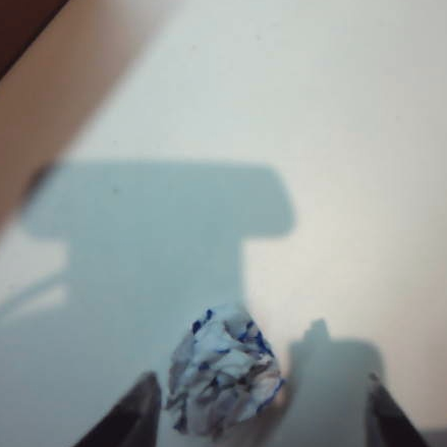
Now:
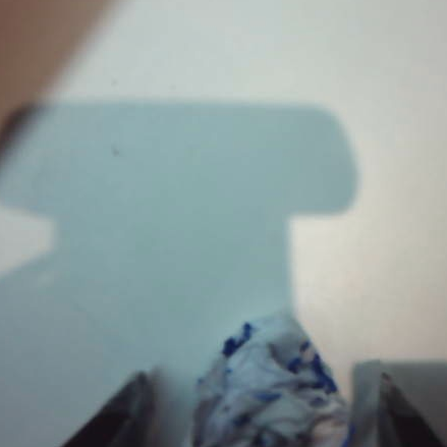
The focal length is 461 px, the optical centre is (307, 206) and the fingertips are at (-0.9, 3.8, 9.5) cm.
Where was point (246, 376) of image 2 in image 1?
[207, 344]
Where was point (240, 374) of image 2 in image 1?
[203, 342]
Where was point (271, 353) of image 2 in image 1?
[225, 328]
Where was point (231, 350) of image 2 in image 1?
[197, 328]
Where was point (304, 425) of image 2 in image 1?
[246, 368]
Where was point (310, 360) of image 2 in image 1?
[254, 336]
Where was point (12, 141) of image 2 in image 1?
[38, 188]
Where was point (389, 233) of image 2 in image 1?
[317, 250]
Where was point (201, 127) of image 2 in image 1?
[178, 178]
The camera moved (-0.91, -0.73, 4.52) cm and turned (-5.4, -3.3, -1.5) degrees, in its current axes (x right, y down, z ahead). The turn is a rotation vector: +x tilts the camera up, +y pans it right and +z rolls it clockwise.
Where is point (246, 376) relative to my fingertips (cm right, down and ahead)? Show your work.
In image 1: (207, 344)
Lens distortion: small
Corrected for the turn = (207, 344) rotated by (5.4, 3.3, 1.5) degrees = (234, 294)
Parallax in y = 294 - 376 = -82 px
Pixels from centre = 294 - 206 = 88 px
Depth = (focal length * move down - pixels from centre * move ahead) / parallax = (461 * (-0.73) - 88 * 4.52) / (-82) = (-336.53 - 397.76) / (-82) = -734.29 / (-82) = 9.0 cm
Right of the camera = (x - centre x) * depth / focal length = (246 - 307) * 9.0 / 461 = -1.2 cm
Down from the camera = (y - centre y) * depth / focal length = (376 - 206) * 9.0 / 461 = 3.3 cm
Offset = (right, down, depth) - fingertips = (-1.2, 3.3, 9.0) - (-0.9, 3.8, 9.5) = (-0.3, -0.5, -0.5) cm
Would closing now pinch that exact spot? yes
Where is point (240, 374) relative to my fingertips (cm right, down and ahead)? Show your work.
In image 1: (203, 342)
Lens distortion: small
Corrected for the turn = (203, 342) rotated by (5.4, 3.3, 1.5) degrees = (230, 292)
Parallax in y = 292 - 374 = -82 px
Pixels from centre = 292 - 206 = 86 px
Depth = (focal length * move down - pixels from centre * move ahead) / parallax = (461 * (-0.73) - 86 * 4.52) / (-82) = (-336.53 - 388.72) / (-82) = -725.25 / (-82) = 8.8 cm
Right of the camera = (x - centre x) * depth / focal length = (240 - 307) * 8.8 / 461 = -1.3 cm
Down from the camera = (y - centre y) * depth / focal length = (374 - 206) * 8.8 / 461 = 3.2 cm
Offset = (right, down, depth) - fingertips = (-1.3, 3.2, 8.8) - (-0.9, 3.8, 9.5) = (-0.4, -0.6, -0.7) cm
Would closing now pinch that exact spot? yes
